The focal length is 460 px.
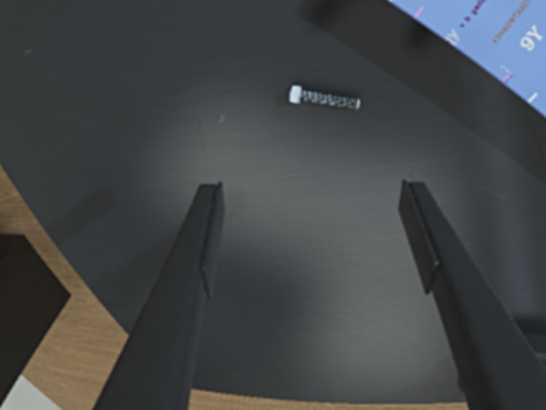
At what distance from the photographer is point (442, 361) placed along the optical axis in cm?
35.4

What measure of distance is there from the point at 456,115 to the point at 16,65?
27.0 cm

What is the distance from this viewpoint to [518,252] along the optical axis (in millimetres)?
257

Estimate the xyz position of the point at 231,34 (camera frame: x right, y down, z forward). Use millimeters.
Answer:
(-21, -82, 213)

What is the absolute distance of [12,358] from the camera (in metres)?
2.123

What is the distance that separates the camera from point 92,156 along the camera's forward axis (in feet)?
0.979

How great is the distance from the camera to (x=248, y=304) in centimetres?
36.2

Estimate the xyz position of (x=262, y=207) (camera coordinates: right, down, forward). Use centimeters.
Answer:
(-0.6, 0.1, 28.5)

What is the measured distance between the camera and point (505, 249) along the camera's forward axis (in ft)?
0.846

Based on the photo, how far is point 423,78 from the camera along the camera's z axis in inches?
7.94

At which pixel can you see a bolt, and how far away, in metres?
(320, 98), 0.218 metres

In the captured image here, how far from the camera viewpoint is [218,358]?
443mm
